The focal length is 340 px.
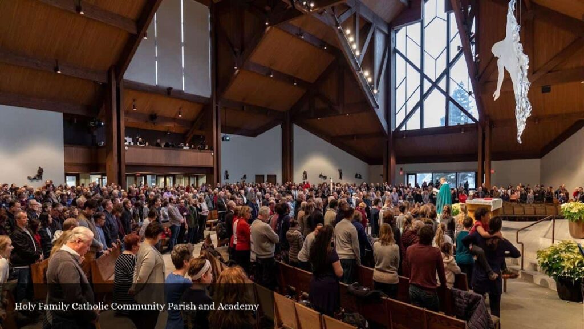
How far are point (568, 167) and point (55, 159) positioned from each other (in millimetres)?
21406

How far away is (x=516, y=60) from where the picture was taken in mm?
6684

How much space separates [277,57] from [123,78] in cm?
674

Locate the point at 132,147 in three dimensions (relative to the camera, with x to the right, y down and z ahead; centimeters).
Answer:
(-658, -69, 1412)

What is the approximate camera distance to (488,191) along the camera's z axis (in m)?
15.1

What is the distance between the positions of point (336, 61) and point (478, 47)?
7.45 metres

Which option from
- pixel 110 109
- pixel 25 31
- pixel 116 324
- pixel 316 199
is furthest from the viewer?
pixel 110 109

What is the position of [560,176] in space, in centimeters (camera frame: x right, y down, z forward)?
(1242, 54, 1583)

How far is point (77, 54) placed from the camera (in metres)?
11.8

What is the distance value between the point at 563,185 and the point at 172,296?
16868 mm

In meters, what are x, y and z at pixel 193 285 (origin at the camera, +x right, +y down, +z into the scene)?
(-0.66, 0.80, 2.28)

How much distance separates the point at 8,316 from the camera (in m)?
3.25

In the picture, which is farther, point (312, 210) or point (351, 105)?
point (351, 105)

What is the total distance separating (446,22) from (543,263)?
51.7 feet

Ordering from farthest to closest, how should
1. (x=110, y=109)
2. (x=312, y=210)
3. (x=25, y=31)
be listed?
1. (x=110, y=109)
2. (x=25, y=31)
3. (x=312, y=210)

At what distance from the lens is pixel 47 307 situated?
2289mm

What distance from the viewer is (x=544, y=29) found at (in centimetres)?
1171

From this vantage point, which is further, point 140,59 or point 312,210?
point 140,59

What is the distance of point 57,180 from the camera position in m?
12.6

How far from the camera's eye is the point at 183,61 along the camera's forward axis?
1549cm

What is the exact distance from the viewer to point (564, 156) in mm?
15680

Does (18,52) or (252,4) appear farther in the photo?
(252,4)

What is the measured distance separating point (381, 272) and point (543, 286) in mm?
3624
